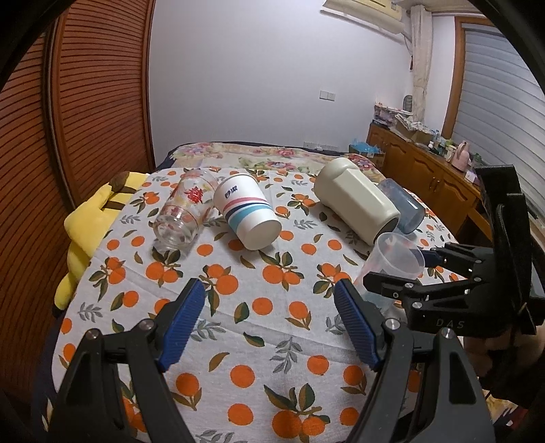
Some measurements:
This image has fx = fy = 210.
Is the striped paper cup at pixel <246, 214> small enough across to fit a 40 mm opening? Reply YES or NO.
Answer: NO
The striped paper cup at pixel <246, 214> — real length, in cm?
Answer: 10.3 cm
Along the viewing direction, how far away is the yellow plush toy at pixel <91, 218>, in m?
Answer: 0.356 m
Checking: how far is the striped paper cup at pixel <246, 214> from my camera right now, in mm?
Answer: 238 mm
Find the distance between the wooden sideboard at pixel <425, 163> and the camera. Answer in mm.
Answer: 1302 mm
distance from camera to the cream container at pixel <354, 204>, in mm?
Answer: 281 mm
